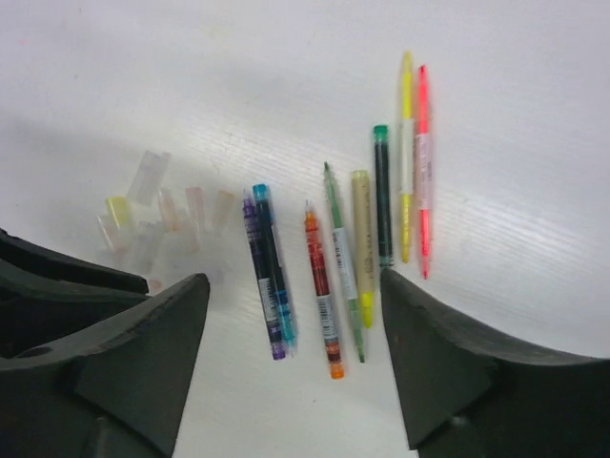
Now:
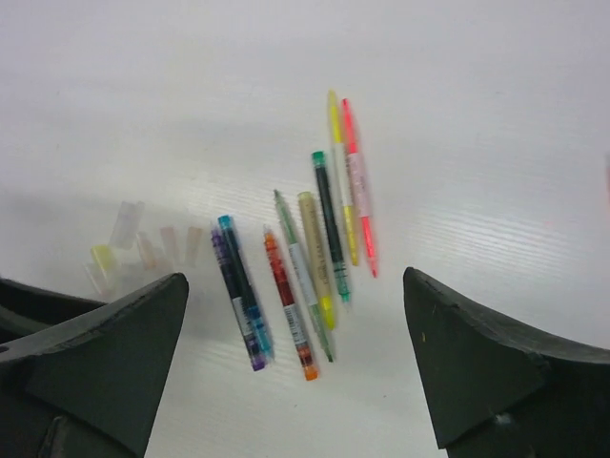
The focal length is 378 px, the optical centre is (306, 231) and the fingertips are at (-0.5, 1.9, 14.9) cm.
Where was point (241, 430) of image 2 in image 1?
[253, 417]
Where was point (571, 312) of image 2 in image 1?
out of view
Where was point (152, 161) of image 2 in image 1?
[183, 108]
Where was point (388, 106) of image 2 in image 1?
[473, 81]
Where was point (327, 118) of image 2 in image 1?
[397, 86]
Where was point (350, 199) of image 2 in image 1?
[411, 187]
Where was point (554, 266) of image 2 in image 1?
out of view
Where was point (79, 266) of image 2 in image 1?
[91, 216]
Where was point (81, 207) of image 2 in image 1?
[98, 150]
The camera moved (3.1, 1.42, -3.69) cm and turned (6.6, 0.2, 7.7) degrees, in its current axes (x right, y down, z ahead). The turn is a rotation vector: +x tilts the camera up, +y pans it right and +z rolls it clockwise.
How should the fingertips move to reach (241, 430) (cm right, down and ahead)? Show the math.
Match in image 1: (253, 417)
Lens distortion: small
Without the rotation = (253, 417) rotated by (-6.6, -0.2, -7.7) degrees = (278, 481)
Disparity in y = 481 - 430 = 51 px
Pixels from centre = 481 - 231 = 250 px
Depth = (focal length · move down - pixels from centre · move ahead) / disparity = (378 · 1.42 - 250 · (-3.69)) / 51 = (536.76 - (-922.5)) / 51 = 1459.26 / 51 = 28.6 cm
Right of the camera ≈ -5.0 cm
Down from the camera ≈ 15.2 cm
Offset = (right, down, depth) - fingertips = (-5.0, 15.2, 28.6) - (-0.5, 1.9, 14.9) = (-4.5, 13.3, 13.7) cm
Would closing now pinch that exact spot? no
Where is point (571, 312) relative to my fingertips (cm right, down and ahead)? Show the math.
Match in image 1: out of view, so can't triangulate
Estimated depth ≈ 25.2 cm
Right of the camera ≈ 17.9 cm
Down from the camera ≈ 5.5 cm
Offset = (right, down, depth) - fingertips = (17.9, 5.5, 25.2) - (-0.5, 1.9, 14.9) = (18.4, 3.6, 10.3) cm
Would closing now pinch that exact spot? no
